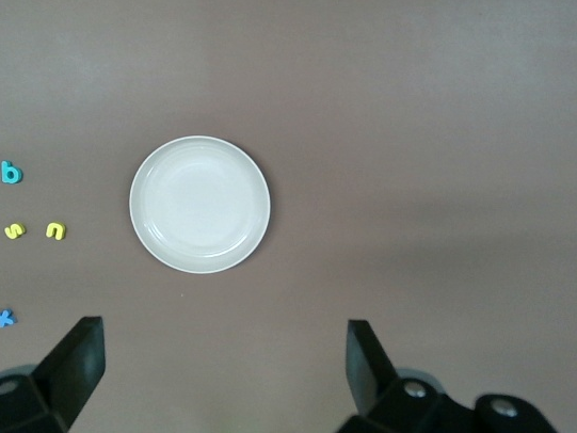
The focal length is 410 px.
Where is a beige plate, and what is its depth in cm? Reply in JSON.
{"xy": [198, 203], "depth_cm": 60.1}
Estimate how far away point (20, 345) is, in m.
0.649
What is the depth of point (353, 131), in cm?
58.7
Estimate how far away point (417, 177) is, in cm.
59.6
